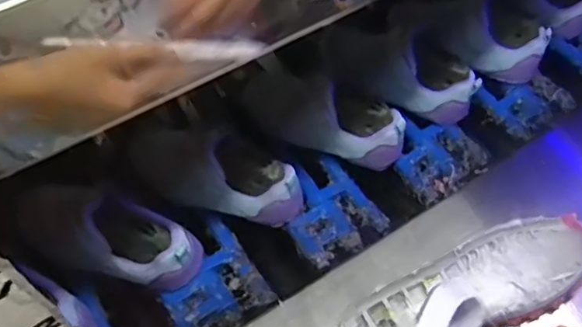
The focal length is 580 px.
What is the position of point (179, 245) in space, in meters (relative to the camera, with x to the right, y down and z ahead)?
(-0.099, 0.076, 0.546)

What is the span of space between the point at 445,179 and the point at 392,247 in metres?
0.13

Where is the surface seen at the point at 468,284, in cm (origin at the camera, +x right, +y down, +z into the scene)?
(16.0, 11.0, 49.7)

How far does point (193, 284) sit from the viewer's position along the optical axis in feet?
1.91

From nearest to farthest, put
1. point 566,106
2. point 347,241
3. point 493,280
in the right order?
point 493,280 < point 347,241 < point 566,106

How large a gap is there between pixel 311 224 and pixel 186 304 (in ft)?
0.48

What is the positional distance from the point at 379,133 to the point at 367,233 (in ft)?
0.35

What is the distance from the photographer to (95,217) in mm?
546

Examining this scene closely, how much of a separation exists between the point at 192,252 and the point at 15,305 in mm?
221

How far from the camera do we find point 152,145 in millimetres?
681

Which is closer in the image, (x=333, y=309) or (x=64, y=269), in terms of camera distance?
(x=333, y=309)

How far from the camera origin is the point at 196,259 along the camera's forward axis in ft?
1.88

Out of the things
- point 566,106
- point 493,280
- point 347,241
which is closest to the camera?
point 493,280

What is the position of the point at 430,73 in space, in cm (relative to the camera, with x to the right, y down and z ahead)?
(15.6, -10.1, 63.3)

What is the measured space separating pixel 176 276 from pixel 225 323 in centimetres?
6.4

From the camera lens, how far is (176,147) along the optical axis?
0.67 meters

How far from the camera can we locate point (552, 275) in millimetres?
488

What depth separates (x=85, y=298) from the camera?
1.922 ft

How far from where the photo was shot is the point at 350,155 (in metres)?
0.63

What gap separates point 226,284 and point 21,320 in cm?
24.7

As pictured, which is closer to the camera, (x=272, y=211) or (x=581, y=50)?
(x=272, y=211)

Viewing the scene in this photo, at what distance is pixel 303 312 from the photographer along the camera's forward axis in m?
0.52
